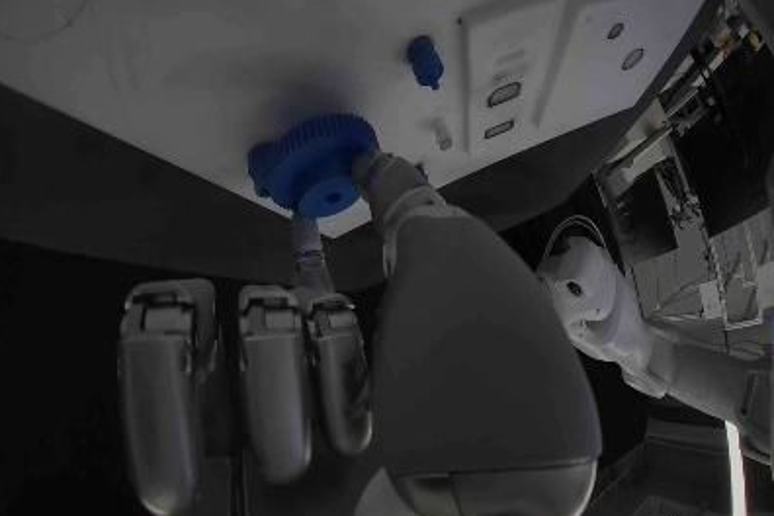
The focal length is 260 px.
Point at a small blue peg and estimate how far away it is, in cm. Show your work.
Location: (425, 59)
Edge pixels: (414, 39), (437, 89)
Size in the image = √((437 − 414)² + (89 − 39)²) = 55 px
Actual size ≈ 2.3 cm
Depth = focal length × actual size ÷ size in the image = 260 × 2.3 ÷ 55 = 10.9 cm
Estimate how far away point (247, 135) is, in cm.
12.6
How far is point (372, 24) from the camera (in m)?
0.10
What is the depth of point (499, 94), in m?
0.14
